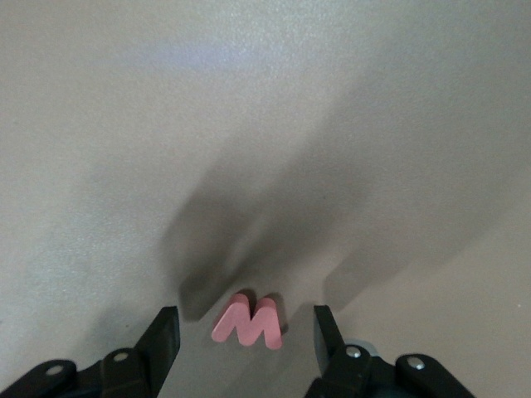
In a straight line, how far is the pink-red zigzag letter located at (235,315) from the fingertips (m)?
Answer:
Around 0.010 m.
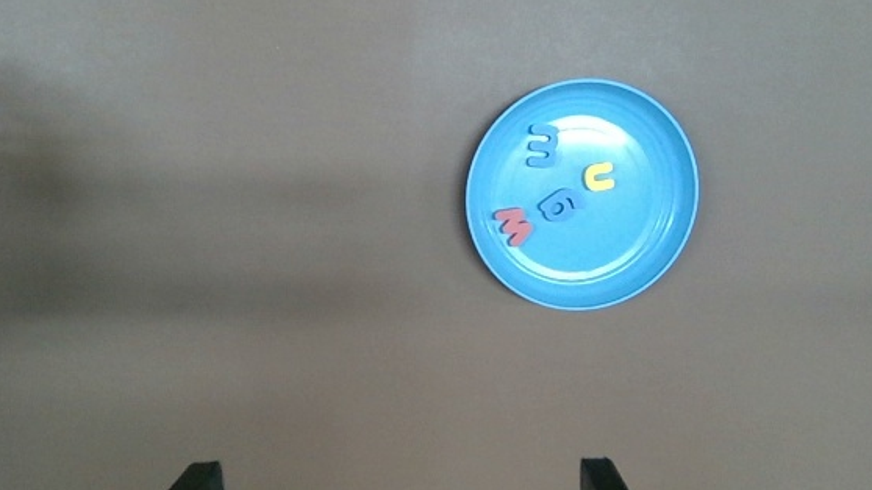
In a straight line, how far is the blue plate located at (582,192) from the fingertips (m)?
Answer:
Around 0.404 m.
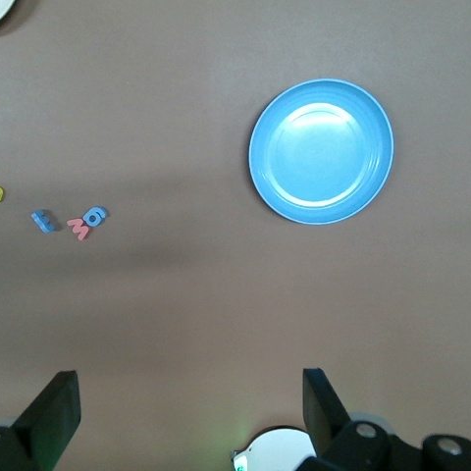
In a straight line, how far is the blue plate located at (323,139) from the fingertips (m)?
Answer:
Around 0.449 m.
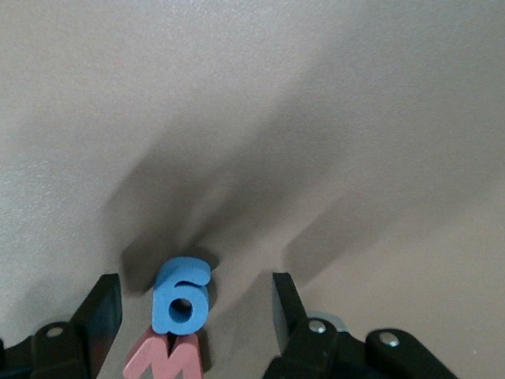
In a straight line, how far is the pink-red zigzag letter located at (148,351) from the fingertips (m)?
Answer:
Around 0.034 m.
